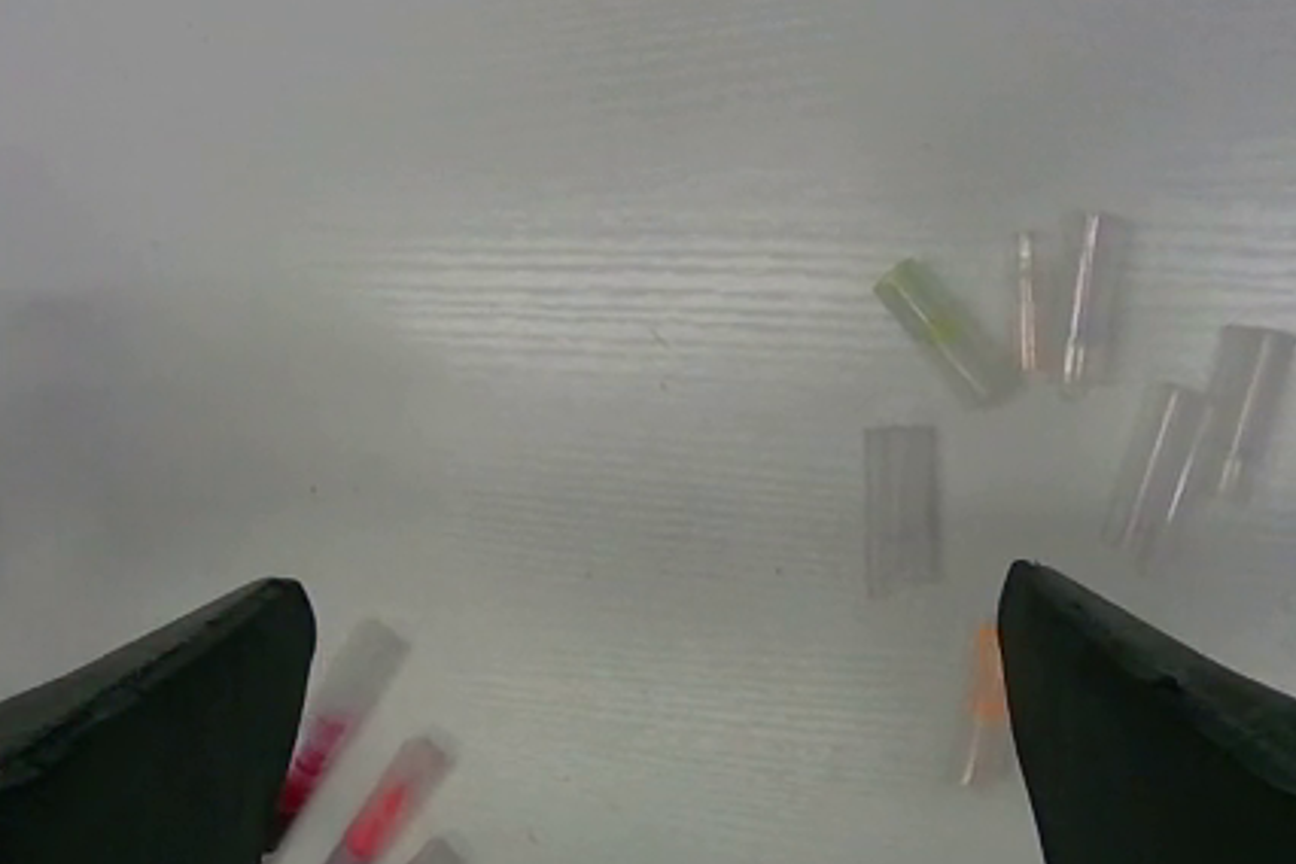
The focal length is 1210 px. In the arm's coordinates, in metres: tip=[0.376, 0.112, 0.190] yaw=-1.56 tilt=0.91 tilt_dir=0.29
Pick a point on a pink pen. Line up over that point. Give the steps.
Pink pen: pixel (421, 762)
Spot straight below the gripper: (893, 507)
Offset right in the picture ≈ -0.141 m
Offset up in the picture ≈ -0.076 m
Picture right, in the arm's axes = (cos(yaw), sin(yaw)) = (cos(-1.56), sin(-1.56)) = (0.011, -1.000)
Picture up, in the arm's axes = (-sin(yaw), cos(yaw)) = (1.000, 0.011)
Move = offset right · picture right + offset up · picture up = -0.141 · (0.011, -1.000) + (-0.076) · (1.000, 0.011) = (-0.078, 0.140) m
Goal = tip + move = (0.376, 0.112) + (-0.078, 0.140) = (0.298, 0.252) m
Distance to move = √((-0.078)² + 0.140²) = 0.160 m
Lined up to begin with (within 0.02 m)? 0.160 ≥ 0.02, so no
